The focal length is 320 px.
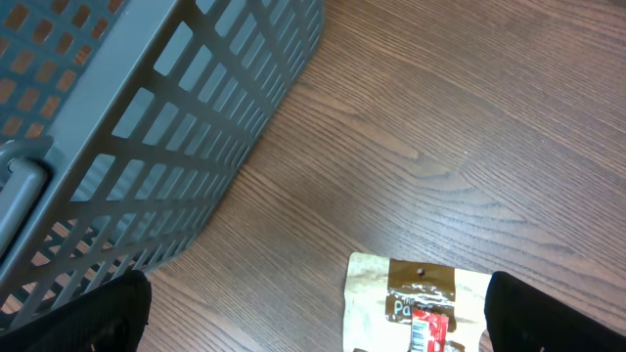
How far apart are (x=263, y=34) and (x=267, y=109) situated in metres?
0.104

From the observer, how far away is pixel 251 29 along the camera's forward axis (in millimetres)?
202

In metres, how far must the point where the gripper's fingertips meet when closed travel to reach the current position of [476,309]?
0.046

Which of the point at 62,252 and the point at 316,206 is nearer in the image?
the point at 62,252

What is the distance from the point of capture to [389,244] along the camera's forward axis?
357 mm

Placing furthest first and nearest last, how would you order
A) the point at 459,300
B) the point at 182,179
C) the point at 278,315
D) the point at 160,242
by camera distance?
the point at 278,315
the point at 459,300
the point at 160,242
the point at 182,179

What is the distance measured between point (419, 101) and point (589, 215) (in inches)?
8.53

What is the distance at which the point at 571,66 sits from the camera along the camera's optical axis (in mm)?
351

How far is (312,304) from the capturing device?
1.187 feet

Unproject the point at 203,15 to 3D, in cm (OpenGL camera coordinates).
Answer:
(-5.3, 7.8, -15.1)

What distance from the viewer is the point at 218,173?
29.7cm

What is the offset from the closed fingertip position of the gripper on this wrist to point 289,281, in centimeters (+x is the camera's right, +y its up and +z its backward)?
(-2.9, -8.6, -27.3)

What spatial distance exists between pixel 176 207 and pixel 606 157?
1.424 ft

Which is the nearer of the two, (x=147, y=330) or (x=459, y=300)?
(x=459, y=300)

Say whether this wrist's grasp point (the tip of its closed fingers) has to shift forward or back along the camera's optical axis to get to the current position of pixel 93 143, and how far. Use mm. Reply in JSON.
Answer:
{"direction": "forward", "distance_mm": 30}

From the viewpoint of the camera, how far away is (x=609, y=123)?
1.116 feet

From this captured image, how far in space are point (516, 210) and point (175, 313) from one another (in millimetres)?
412

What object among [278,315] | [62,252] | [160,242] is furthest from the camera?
[278,315]

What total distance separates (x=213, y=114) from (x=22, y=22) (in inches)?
9.14

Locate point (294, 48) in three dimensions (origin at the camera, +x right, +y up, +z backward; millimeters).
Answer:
(-18, 119, -291)

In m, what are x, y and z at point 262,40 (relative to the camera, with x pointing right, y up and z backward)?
(-0.037, 0.097, -0.225)

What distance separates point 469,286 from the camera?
0.089 meters

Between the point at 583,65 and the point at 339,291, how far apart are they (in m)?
0.371

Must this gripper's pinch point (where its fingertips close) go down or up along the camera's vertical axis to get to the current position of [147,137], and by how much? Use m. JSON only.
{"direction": "up", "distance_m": 0.055}

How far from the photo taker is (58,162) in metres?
0.121

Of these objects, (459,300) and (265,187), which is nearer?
(459,300)

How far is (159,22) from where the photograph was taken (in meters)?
0.124
